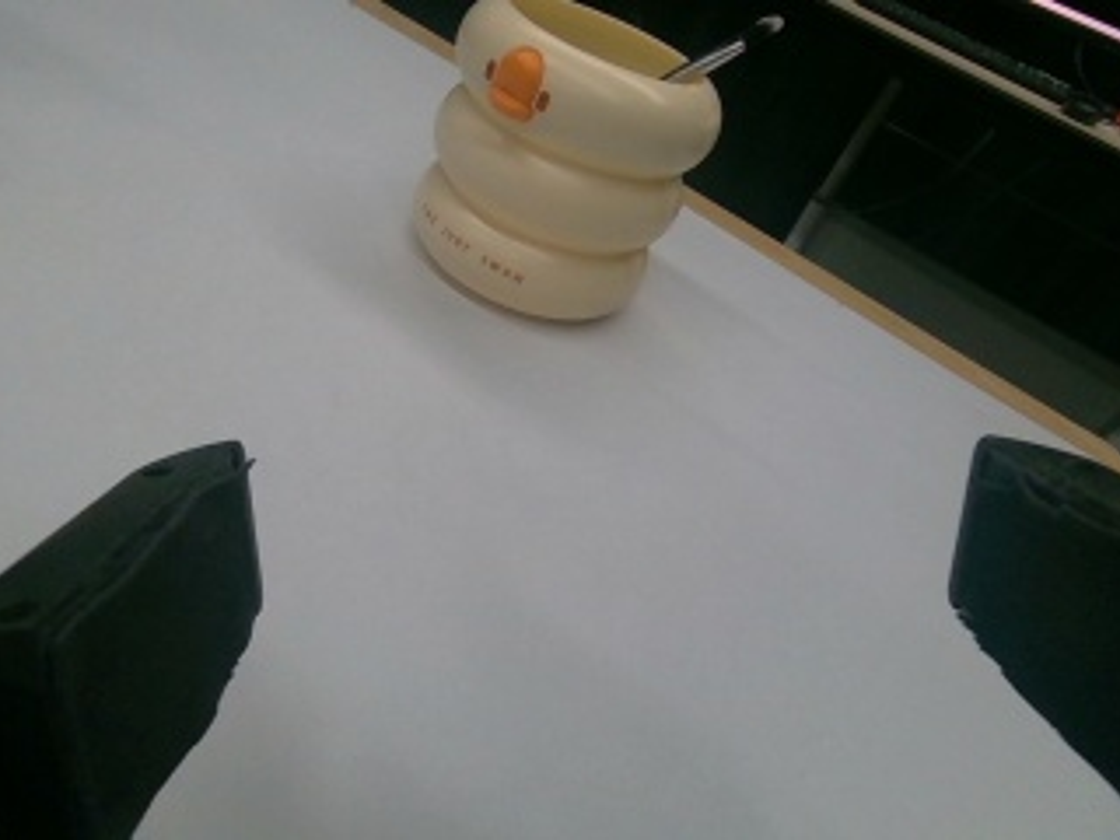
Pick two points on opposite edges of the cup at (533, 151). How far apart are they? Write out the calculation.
Physical span ≈ 9.3 cm
Opposite edges: (443, 106), (669, 219)
Span in pixels = √((669 − 443)² + (219 − 106)²) = 253 px
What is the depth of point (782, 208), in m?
1.723
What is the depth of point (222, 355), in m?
0.228
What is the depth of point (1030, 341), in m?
1.598
